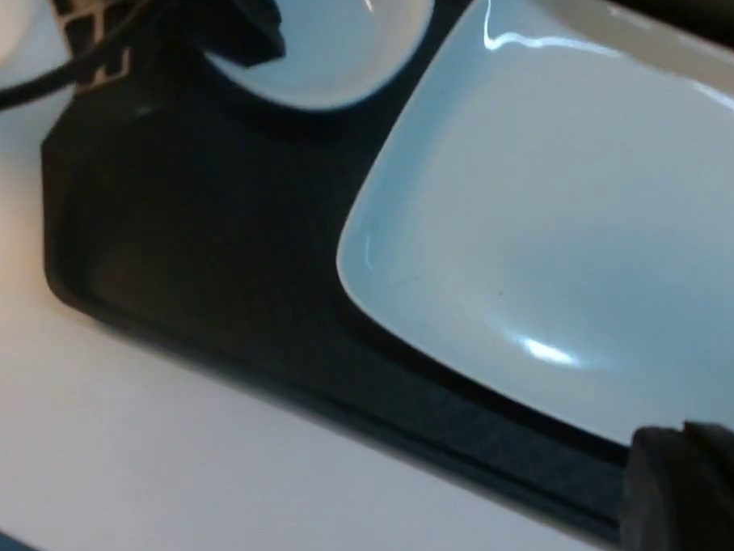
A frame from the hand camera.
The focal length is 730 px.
Distance, the spot at x=398, y=425 to the spot at x=377, y=102? Measure in centimeters. Write numbers in words.
=> Nineteen centimetres.
I need the actual distance from the spot at x=516, y=173 to the spot at x=634, y=69, not the on-screen one. Measure in centimeters. Write numbers in words.
=> Ten centimetres.
Say the depth of the spot at x=533, y=443. Measure in centimeters. Write numbers in words.
=> Thirty-six centimetres.
the camera and the spot at x=516, y=173 more than 60 centimetres apart? Reply YES or NO.
=> NO.
distance from camera to the spot at x=398, y=257? Measure in centimeters. Write numbers in words.
=> Forty centimetres.
Could you estimate how far the spot at x=377, y=102 is from the camera? Measure in centimeters. Write numbers in words.
=> Forty-three centimetres.
Work out how far the spot at x=405, y=347 is from the camera's viewpoint. Measure in centimeters. Write numbers in words.
=> Thirty-eight centimetres.
